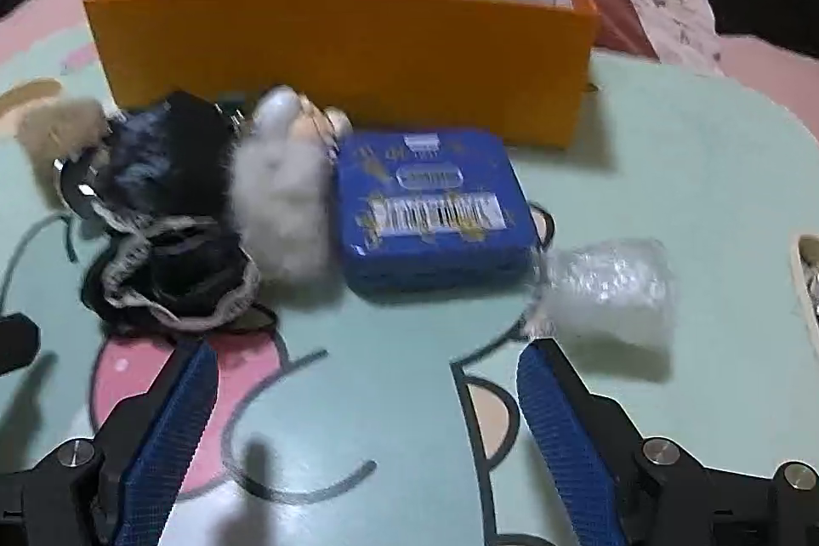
If the robot shifts sideways to the camera's left, does it go toward or away from the brown fur puff located at (60, 126)? toward
If things can only be pushed rightward in the camera's view, which of the brown fur puff located at (60, 126) or the white fluffy toy located at (281, 186) should be pushed to widen the gap between them? the white fluffy toy
Which border of the frame, left or right, lies nearest the white fluffy toy located at (281, 186)? left
